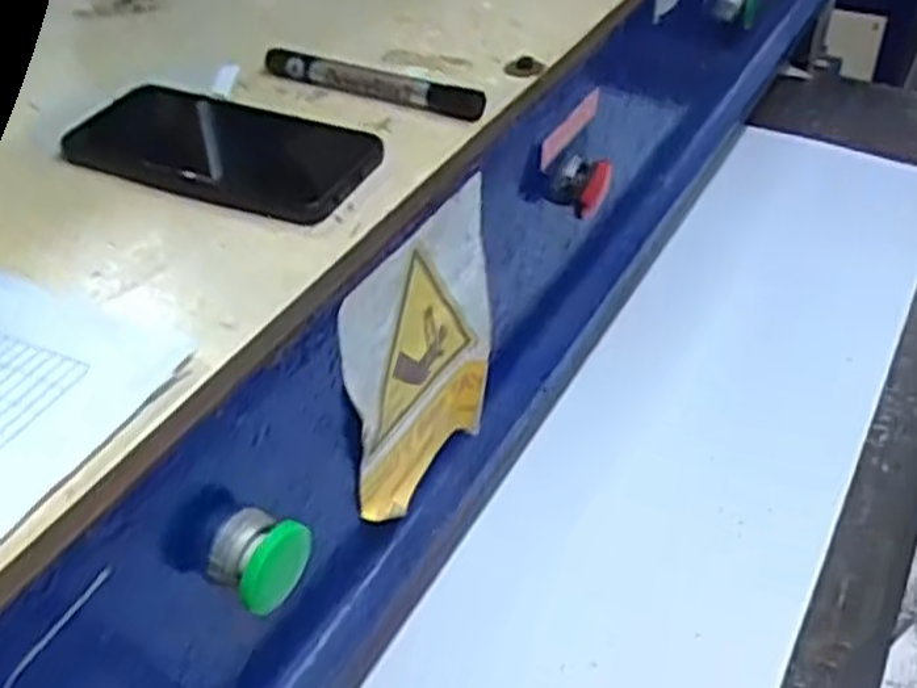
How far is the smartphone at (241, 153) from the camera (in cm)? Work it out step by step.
Edge pixels: (80, 123), (357, 186)
Physical size across the view ~ 15.0 cm
Size in the image = sqrt((357 - 80)**2 + (186 - 123)**2) = 284 px
Focal length ~ 930 px
Depth = focal length * physical size / size in the image = 930 * 15.0 / 284 = 49.1 cm
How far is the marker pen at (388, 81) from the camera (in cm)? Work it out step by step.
Edge pixels: (265, 60), (485, 107)
Physical size across the view ~ 12.8 cm
Size in the image = sqrt((485 - 265)**2 + (107 - 60)**2) = 225 px
Depth = focal length * physical size / size in the image = 930 * 12.8 / 225 = 52.9 cm
